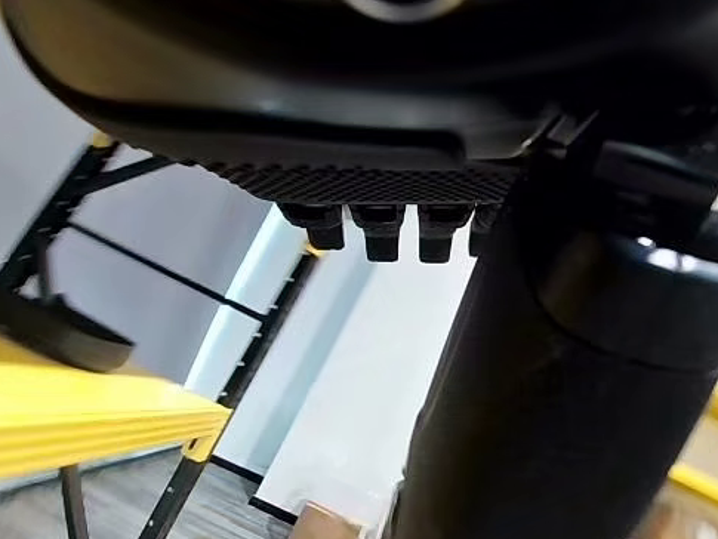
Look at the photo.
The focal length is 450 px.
In terms of distance to the camera, between the point at (104, 359) and the point at (28, 498) the larger belongs to the point at (28, 498).
In terms of distance to the camera, between the point at (170, 55) and the point at (412, 443) the larger belongs to the point at (412, 443).
Along the camera's viewing axis, the point at (578, 404) is 6.1 centimeters out.
From where the picture was taken, the point at (717, 135) is about 5.1 centimeters away.
As far as I can tell, the point at (502, 277) is 6.5 centimeters from the camera.
